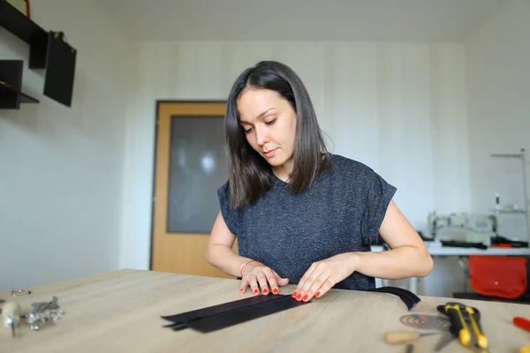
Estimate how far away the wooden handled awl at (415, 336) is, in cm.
50.8
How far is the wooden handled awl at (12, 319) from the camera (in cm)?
59.7
